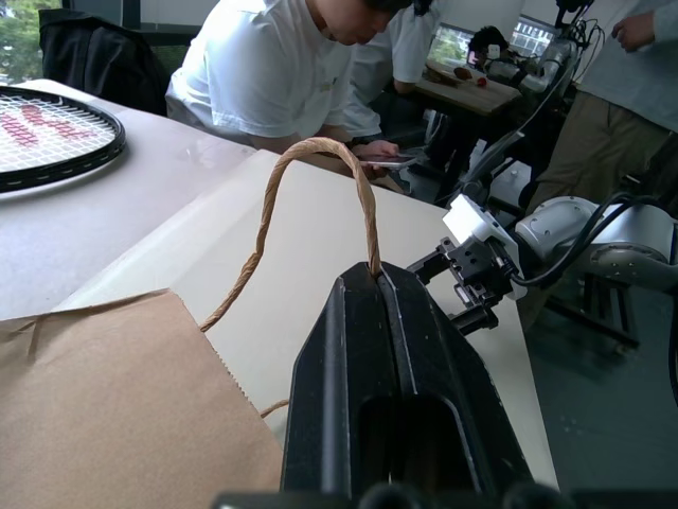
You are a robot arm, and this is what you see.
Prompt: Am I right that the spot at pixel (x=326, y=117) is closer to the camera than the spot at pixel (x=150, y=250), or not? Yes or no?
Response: No.

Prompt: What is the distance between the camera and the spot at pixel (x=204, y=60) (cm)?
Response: 84 centimetres.

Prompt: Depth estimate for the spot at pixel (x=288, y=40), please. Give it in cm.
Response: 78 centimetres.

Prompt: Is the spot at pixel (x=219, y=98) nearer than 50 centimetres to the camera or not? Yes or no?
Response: No.

